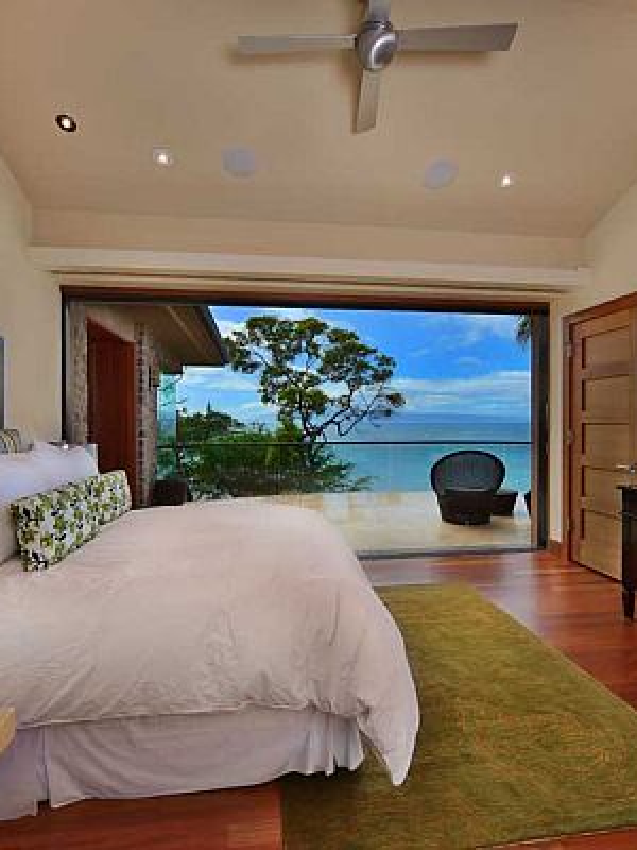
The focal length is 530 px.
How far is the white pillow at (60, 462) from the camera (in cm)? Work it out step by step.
Opposite edges: (32, 454), (96, 454)
True span ~ 30.1 cm
Span in the image = 96 - 32 = 64 px
Depth = focal length * true span / span in the image = 530 * 30.1 / 64 = 249.3 cm
